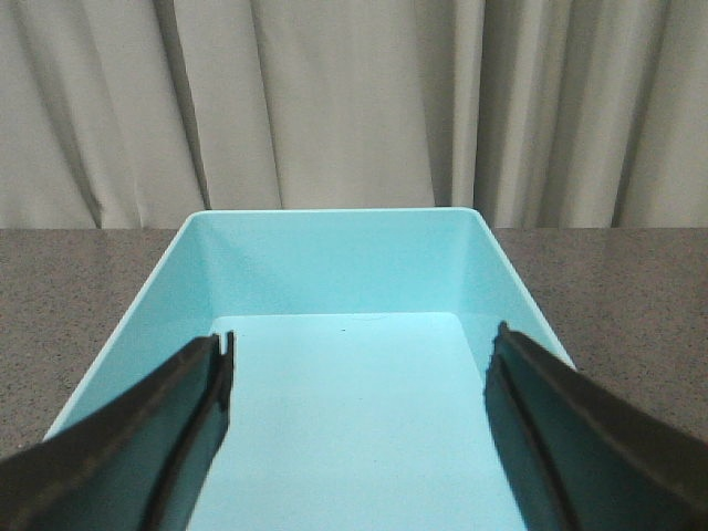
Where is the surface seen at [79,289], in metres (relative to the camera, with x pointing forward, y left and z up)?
(0.540, 0.273, -0.048)

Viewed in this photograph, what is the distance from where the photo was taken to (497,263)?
379 mm

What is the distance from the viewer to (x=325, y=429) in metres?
0.366

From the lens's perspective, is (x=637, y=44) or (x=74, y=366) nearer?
(x=74, y=366)

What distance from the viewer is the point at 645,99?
634 mm

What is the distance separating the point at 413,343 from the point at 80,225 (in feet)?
1.489

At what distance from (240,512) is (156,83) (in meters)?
0.438

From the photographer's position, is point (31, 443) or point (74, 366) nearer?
point (31, 443)

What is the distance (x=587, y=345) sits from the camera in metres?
0.452

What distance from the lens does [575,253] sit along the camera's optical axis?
0.601 meters

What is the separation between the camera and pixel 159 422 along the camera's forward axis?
0.082 metres

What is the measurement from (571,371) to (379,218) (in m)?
0.367

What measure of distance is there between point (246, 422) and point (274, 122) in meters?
0.356

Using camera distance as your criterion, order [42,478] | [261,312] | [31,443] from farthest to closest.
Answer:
1. [261,312]
2. [31,443]
3. [42,478]

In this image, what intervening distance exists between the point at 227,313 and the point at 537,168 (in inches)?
16.52

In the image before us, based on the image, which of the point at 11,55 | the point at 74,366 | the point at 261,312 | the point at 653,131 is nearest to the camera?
the point at 74,366

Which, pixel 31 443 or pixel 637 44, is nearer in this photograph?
pixel 31 443

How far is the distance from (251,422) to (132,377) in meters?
0.097

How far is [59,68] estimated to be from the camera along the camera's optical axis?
587 mm

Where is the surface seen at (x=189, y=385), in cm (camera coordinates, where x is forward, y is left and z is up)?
(9.3, 2.8, -2.5)

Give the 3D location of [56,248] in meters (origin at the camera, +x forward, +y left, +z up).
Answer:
(0.625, 0.340, -0.008)

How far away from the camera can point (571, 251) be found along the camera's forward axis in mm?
607

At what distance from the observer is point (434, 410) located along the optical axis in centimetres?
38.1
